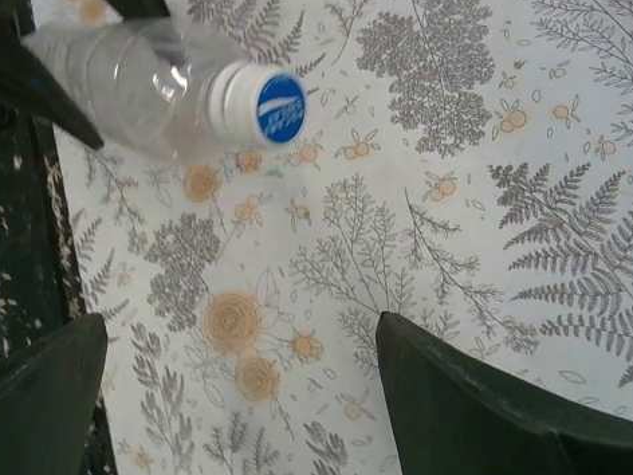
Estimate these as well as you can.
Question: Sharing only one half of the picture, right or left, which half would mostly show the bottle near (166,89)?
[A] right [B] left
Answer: [B] left

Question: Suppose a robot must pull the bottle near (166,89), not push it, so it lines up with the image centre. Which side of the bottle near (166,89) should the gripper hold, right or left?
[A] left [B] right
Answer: [B] right

